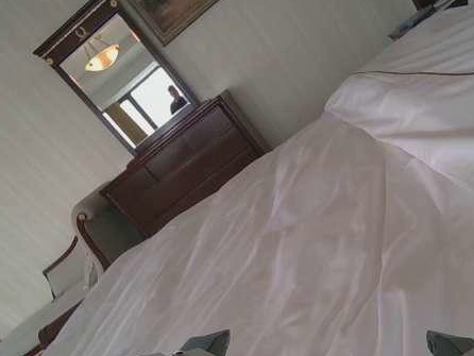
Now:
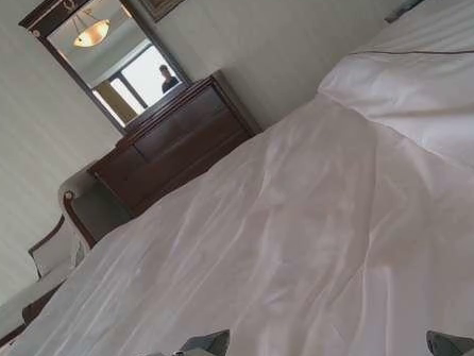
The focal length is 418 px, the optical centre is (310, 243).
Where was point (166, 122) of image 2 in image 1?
[175, 142]
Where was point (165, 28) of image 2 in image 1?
[173, 51]
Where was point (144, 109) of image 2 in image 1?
[153, 130]
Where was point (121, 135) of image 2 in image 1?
[132, 156]
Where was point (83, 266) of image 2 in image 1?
[98, 287]
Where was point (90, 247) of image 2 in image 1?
[104, 268]
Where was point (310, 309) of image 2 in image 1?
[326, 333]
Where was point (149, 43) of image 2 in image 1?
[157, 65]
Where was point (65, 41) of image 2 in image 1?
[77, 67]
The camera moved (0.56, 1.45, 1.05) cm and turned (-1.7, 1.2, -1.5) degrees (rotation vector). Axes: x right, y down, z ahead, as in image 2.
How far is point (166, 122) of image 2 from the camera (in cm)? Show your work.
Same point in image 1: (175, 142)
Lens distortion: small
Without the rotation = (175, 142) rotated by (1.7, -1.2, 1.5) degrees = (167, 124)
Disparity in y = 124 - 122 = 2 px, too small to triangulate
Depth by eye: about 284.8 cm
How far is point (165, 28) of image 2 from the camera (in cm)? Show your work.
Same point in image 1: (173, 51)
Lens distortion: small
Without the rotation = (173, 51) rotated by (1.7, -1.2, 1.5) degrees = (167, 31)
Disparity in y = 31 - 28 = 3 px, too small to triangulate
Depth by eye: about 299.7 cm
